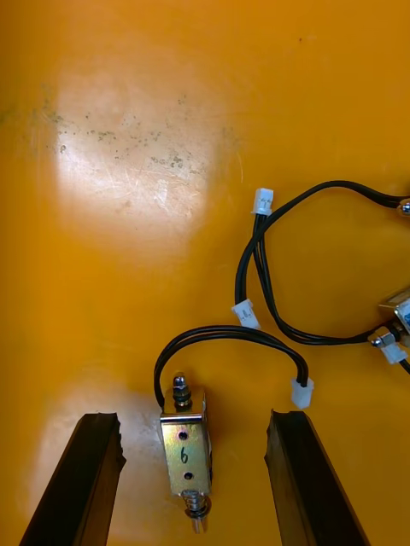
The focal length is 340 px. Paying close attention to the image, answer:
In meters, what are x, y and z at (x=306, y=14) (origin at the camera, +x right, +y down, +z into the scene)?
(0.032, -0.074, 0.098)

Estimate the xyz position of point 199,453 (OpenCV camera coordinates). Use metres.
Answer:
(0.001, 0.059, 0.104)

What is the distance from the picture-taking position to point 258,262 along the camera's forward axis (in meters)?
0.104

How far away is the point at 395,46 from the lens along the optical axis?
97 millimetres

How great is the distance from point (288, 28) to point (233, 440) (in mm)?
136

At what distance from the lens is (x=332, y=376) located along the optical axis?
0.113 m

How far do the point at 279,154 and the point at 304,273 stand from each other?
0.038 metres

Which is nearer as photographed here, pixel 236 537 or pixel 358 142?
pixel 358 142

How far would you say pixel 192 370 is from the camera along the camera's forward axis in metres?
0.117

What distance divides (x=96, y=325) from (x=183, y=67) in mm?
89

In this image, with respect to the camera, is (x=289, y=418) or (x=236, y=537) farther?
(x=236, y=537)

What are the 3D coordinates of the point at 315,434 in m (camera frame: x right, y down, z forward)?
(0.032, 0.046, 0.090)

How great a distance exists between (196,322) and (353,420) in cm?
6.4

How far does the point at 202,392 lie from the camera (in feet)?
0.372

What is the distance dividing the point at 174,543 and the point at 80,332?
3.57 inches

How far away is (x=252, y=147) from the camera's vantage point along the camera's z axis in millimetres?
104

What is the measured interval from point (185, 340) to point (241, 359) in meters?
0.020

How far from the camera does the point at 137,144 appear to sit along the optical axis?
10.7 centimetres

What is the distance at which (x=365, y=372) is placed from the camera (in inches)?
4.39

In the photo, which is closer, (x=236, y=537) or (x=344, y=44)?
(x=344, y=44)

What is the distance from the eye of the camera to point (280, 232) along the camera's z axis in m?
0.107
